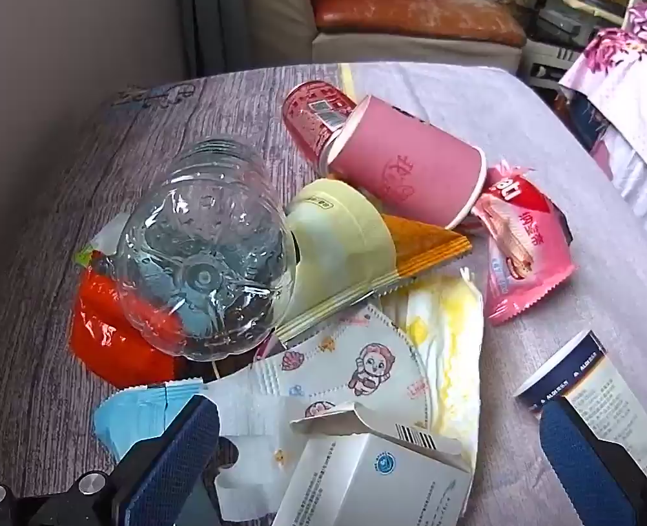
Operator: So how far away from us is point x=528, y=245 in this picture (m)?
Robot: 0.218 m
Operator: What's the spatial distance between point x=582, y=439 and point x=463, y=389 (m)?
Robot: 0.106 m
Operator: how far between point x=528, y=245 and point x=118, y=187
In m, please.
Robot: 0.336 m
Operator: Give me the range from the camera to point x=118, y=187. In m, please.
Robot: 0.326 m
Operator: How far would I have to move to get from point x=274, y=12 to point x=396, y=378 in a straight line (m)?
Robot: 1.050 m
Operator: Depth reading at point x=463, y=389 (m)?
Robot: 0.175 m
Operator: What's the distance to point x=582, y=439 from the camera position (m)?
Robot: 0.071 m
